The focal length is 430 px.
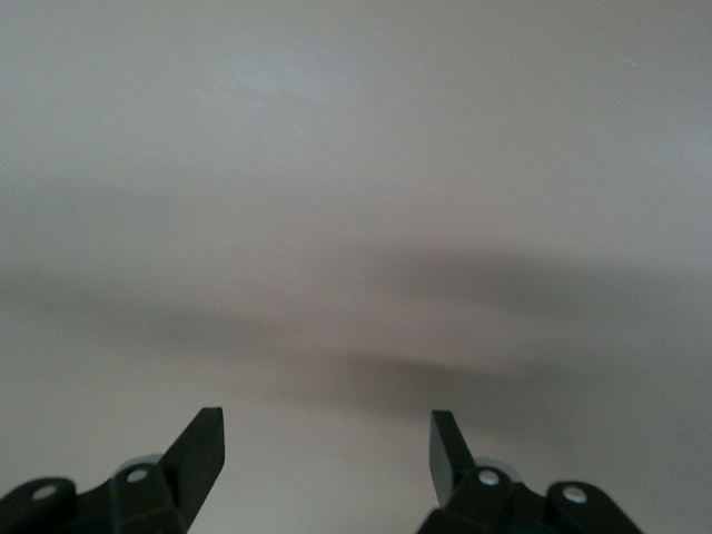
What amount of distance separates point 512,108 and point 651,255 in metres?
0.12

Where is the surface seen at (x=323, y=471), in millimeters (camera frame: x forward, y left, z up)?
(309, 26, -146)

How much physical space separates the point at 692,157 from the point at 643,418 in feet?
0.54

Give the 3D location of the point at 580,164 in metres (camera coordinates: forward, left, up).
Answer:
(0.249, -0.129, 0.061)

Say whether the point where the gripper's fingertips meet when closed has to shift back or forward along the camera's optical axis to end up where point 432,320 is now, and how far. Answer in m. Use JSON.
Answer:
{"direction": "forward", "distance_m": 0.114}

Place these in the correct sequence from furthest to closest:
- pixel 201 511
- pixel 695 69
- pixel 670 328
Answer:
pixel 201 511
pixel 670 328
pixel 695 69

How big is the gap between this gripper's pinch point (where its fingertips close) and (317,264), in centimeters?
13.1

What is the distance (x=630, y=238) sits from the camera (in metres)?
0.26

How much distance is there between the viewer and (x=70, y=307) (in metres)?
0.30

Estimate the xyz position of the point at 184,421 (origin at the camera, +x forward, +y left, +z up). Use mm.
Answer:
(313, 128, -111)

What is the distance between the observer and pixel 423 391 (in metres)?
0.29

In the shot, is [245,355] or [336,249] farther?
[245,355]

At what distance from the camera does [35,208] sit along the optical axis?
0.29m

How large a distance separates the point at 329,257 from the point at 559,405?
0.586ft

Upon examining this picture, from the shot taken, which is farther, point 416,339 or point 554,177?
point 416,339

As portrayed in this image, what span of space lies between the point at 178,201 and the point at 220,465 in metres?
0.18

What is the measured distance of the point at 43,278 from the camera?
0.30 m

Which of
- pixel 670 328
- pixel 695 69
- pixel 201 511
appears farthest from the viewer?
pixel 201 511

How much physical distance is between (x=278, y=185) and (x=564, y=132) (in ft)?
0.57

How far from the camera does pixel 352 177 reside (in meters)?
0.26

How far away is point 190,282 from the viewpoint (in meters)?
0.29

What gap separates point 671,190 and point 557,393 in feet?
0.46

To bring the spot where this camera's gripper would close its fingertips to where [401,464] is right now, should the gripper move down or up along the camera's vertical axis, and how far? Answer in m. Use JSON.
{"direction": "down", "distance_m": 0.078}

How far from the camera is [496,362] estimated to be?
0.915ft

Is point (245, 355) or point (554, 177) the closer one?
point (554, 177)

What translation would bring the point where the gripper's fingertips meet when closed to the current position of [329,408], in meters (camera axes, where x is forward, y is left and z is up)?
(0.134, 0.009, -0.037)

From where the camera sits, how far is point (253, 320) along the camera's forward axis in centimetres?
29.0
